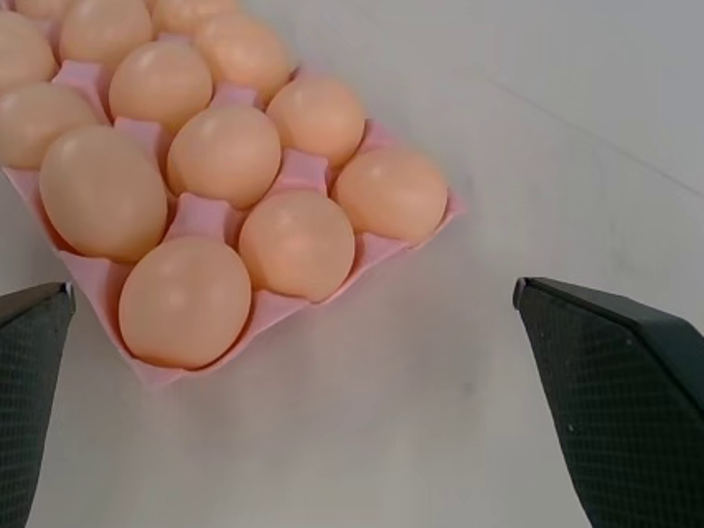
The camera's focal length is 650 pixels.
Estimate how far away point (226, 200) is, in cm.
23.8
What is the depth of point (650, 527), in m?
0.069
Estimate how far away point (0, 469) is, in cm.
7.3
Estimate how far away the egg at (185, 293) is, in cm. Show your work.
Actual size ≈ 4.1 cm
Endpoints: (176, 367), (193, 236)
Size in the image = √((193 - 176)² + (367 - 236)²) = 132 px
Depth = focal length · actual size / size in the image = 650 · 4.1 / 132 = 20.2 cm
